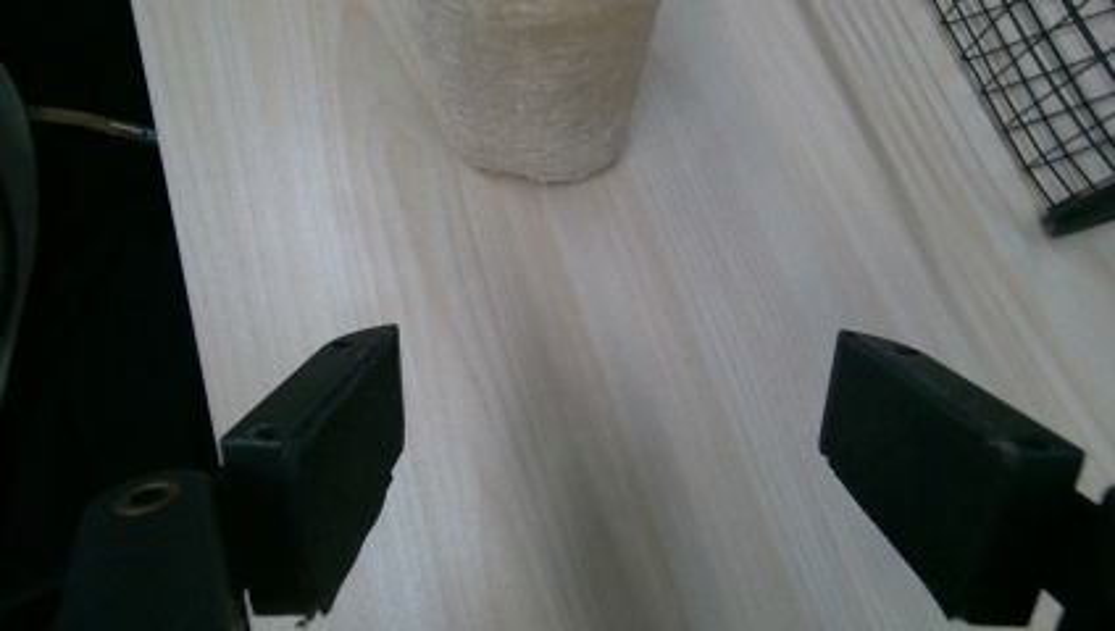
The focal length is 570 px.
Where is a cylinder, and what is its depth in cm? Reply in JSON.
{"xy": [532, 61], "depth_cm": 12.0}
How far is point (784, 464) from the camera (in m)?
0.151
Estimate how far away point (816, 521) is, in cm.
14.8
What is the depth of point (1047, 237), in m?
0.163
